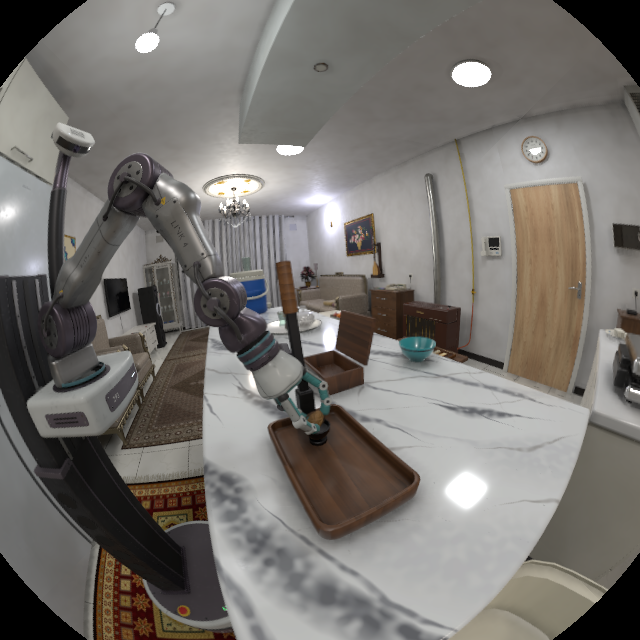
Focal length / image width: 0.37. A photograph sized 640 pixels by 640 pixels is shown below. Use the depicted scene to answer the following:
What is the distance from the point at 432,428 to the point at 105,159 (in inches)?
133.80

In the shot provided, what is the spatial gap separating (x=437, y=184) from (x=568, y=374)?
2.731 m

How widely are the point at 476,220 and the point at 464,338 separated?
147.2 centimetres

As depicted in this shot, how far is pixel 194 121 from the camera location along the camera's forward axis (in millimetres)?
1473

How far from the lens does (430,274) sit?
9.952 feet

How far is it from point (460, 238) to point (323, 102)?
7.274ft

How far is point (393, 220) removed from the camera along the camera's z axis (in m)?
3.469

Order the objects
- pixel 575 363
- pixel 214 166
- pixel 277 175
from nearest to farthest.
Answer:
1. pixel 575 363
2. pixel 214 166
3. pixel 277 175

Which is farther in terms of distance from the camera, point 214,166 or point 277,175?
point 277,175

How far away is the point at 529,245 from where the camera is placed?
162.6cm

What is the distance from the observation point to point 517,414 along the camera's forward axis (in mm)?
345

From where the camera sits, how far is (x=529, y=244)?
162.3 cm

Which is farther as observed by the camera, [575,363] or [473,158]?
[473,158]

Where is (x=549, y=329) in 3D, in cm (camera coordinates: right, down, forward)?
(224.2, 9.3, 156.0)

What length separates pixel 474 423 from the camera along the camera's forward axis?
363 millimetres

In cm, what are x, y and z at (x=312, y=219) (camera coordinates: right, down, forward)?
(-20.7, -277.7, 619.0)

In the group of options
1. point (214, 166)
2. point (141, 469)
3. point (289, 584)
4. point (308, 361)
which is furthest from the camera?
point (214, 166)

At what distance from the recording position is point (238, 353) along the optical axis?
12.08 inches

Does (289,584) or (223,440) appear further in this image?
(223,440)

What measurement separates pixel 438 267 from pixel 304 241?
4.648m

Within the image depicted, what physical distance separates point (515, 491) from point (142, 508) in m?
0.943

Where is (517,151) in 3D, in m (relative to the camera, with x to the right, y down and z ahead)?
(2.042, -1.742, 1.403)

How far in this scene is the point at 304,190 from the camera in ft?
13.905
